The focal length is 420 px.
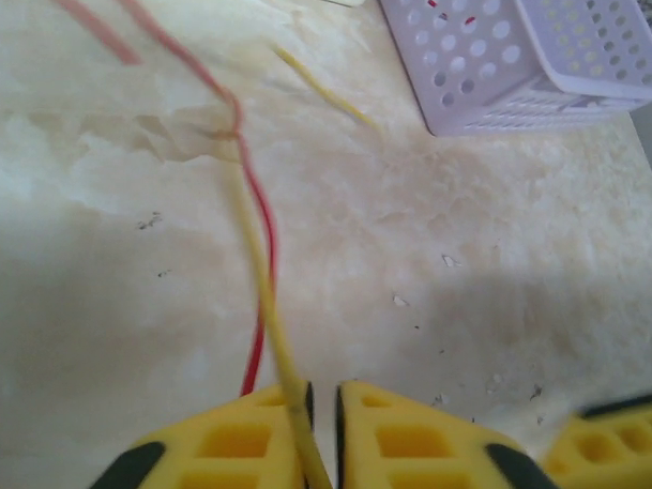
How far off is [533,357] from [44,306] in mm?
267

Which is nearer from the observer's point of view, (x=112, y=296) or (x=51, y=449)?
(x=51, y=449)

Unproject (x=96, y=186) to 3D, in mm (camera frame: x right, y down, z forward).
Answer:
(-83, -21, 151)

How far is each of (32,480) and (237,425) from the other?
91 millimetres

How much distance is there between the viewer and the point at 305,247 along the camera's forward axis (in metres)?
0.195

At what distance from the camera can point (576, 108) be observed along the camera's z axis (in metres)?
0.299

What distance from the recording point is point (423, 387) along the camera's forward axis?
8.26 inches

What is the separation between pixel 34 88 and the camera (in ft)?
0.488

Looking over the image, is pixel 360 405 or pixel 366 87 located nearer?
pixel 360 405

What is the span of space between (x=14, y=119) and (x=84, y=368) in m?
0.088

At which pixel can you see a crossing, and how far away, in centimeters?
(267, 292), 17.7 centimeters

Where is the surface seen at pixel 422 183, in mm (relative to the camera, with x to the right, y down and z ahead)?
(59, -37, 257)

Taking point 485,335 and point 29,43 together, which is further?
point 485,335

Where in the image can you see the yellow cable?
(276,338)

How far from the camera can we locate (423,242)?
24.2 cm

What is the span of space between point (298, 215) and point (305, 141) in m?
0.042

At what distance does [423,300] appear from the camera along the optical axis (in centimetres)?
22.8

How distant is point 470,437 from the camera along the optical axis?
6.6 cm

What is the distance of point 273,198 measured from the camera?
193mm
